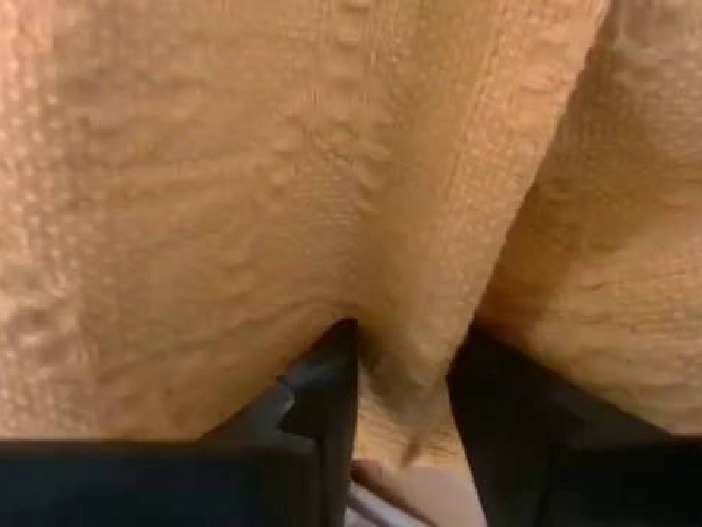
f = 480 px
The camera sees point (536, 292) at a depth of 3.6 inches.
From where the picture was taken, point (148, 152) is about 2.8 inches away.
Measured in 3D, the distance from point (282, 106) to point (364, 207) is 1.0 inches.
